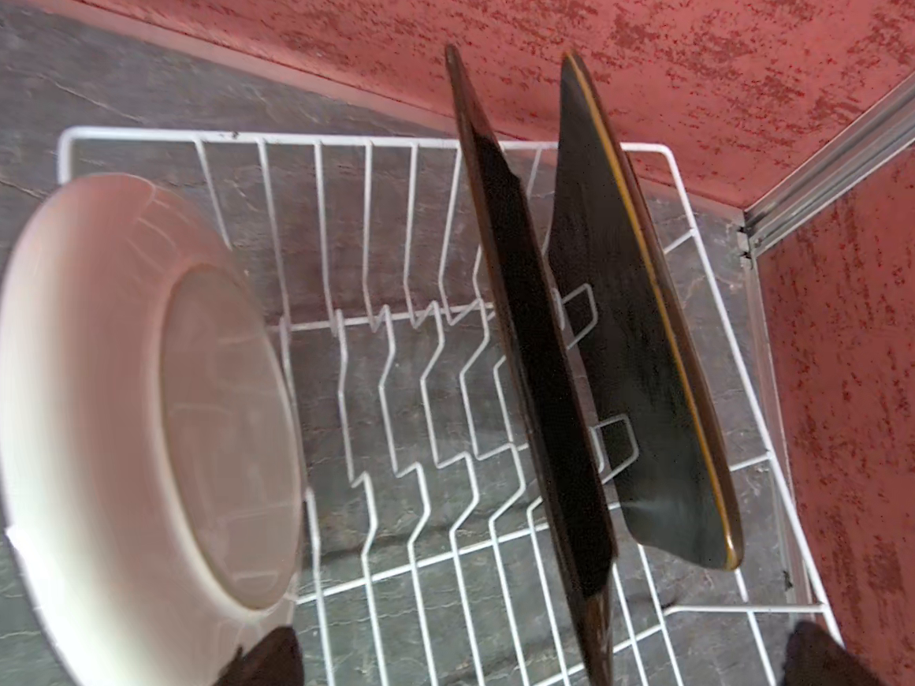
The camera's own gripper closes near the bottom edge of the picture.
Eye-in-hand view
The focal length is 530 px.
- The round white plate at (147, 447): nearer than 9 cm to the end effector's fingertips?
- No.
